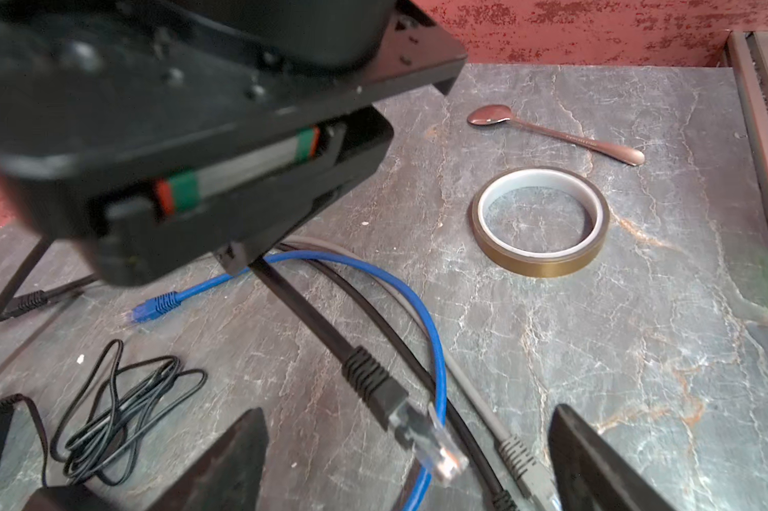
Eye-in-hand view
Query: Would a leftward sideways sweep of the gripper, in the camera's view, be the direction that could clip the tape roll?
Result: No
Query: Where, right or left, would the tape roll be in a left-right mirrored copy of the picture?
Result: Left
